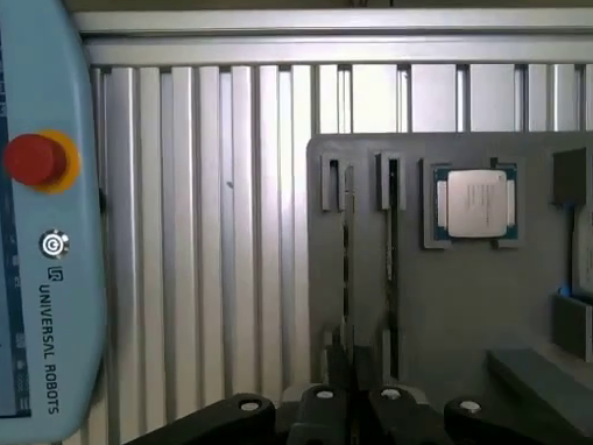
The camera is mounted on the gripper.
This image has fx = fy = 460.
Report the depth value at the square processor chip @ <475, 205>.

11.1 inches

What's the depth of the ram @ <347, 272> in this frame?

11.8 inches

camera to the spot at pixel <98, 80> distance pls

12.2 inches

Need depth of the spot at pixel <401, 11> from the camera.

11.8 inches

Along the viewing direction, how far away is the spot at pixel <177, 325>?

12.2 inches

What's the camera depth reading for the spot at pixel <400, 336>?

11.4 inches

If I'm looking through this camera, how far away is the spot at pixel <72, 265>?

10.9 inches

